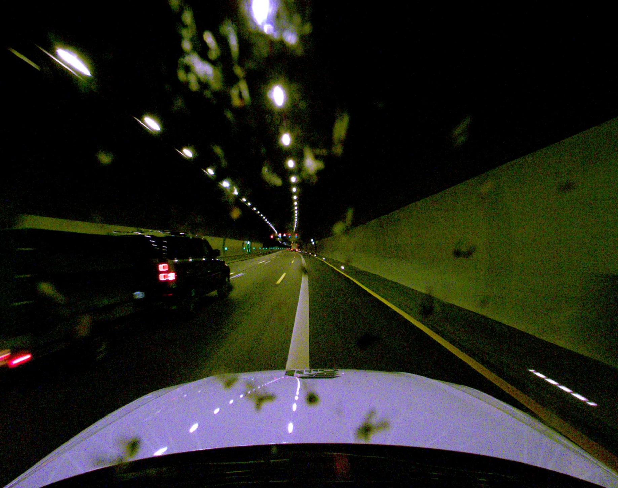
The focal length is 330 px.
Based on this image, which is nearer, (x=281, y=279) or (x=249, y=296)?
(x=249, y=296)

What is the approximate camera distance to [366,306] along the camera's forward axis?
8069mm

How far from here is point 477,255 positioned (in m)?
7.56

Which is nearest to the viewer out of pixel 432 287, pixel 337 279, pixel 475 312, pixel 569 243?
pixel 569 243

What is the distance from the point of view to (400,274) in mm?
13397

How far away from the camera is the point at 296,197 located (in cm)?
3862

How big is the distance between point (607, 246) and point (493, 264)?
8.73ft

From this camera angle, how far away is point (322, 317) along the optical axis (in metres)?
6.91

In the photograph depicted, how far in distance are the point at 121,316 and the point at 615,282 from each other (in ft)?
23.5

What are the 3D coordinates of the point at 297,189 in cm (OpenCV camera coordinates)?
(-105, -520, 3152)

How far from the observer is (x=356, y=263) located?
24.6 m

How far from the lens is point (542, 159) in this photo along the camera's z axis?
5.17 m

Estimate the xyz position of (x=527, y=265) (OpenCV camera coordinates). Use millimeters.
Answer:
(3935, 387, 5869)

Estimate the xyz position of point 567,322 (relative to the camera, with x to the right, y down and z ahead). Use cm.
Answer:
(380, 114, 478)

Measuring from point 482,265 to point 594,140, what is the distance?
3654 mm

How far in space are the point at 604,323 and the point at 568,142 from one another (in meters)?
2.47

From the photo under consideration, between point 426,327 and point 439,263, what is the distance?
4182 millimetres

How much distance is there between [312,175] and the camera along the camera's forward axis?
2344 centimetres

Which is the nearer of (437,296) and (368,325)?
(368,325)

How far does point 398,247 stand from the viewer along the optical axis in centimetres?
1403

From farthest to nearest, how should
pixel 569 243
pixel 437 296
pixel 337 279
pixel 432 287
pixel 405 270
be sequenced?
1. pixel 337 279
2. pixel 405 270
3. pixel 432 287
4. pixel 437 296
5. pixel 569 243

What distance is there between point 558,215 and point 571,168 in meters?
0.78

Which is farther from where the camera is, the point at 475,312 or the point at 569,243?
the point at 475,312
